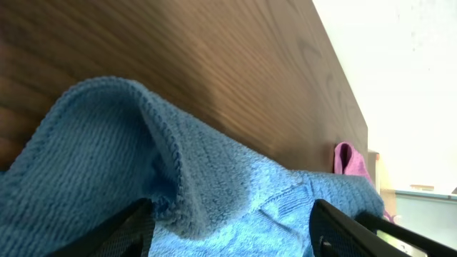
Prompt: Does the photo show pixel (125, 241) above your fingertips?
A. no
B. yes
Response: A.

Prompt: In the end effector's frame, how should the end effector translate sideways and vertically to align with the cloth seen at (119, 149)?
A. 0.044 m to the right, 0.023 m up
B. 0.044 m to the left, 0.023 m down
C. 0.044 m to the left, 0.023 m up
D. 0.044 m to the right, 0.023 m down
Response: C.

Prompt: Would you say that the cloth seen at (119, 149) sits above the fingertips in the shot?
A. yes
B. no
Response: A.

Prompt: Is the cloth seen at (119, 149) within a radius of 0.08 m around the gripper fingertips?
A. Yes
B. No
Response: A.

